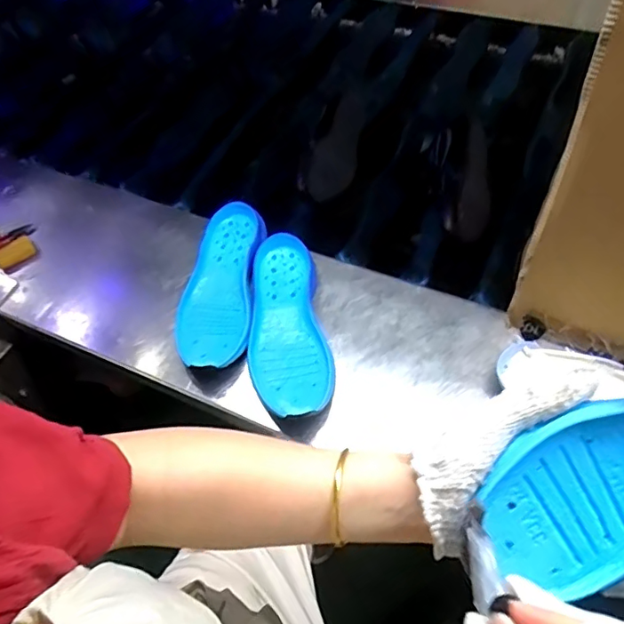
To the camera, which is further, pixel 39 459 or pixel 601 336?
pixel 601 336

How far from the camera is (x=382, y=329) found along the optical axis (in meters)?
0.618

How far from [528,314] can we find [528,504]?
316 millimetres

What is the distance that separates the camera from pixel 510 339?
1.956 ft

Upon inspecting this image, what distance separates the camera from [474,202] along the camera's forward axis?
696mm

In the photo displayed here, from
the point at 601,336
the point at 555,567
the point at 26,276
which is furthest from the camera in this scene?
the point at 26,276

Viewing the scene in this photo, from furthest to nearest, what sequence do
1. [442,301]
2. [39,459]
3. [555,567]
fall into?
[442,301] > [555,567] > [39,459]

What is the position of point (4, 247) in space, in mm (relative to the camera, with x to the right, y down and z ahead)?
(-423, -89, 728)

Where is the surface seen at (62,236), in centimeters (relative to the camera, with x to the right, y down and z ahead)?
(-35.4, -10.7, 75.0)

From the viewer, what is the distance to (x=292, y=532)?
0.335 m

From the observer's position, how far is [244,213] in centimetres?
70.0

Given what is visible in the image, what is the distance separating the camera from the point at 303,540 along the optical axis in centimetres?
33.5

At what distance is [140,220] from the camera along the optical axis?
0.755 m

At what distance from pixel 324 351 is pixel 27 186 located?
546mm

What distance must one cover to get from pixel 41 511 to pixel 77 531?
0.022 m

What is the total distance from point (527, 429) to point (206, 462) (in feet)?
0.639

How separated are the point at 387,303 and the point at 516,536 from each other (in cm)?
36.5

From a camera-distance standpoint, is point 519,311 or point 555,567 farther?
point 519,311

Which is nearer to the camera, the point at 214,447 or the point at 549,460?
the point at 549,460

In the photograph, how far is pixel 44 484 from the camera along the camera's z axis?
0.260 metres

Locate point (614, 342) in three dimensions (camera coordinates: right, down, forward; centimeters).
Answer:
(31.9, 3.2, 55.8)

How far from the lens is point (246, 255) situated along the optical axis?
2.203 feet

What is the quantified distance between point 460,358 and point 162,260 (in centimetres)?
42.1
